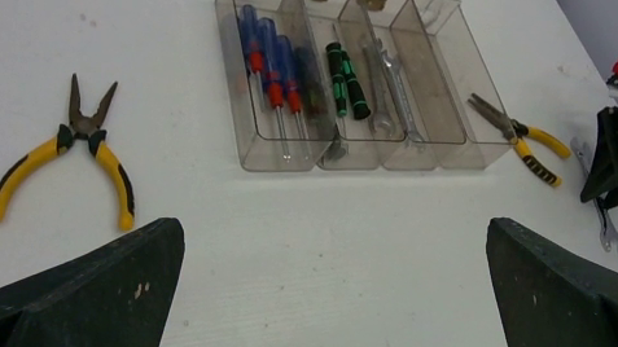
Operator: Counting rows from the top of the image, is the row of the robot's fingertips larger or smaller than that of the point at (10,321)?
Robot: smaller
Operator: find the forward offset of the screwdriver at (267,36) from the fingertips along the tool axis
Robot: about 15.0 inches
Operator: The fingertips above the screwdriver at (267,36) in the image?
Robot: no
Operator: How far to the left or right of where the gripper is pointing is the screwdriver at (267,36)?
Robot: 3.4 inches left
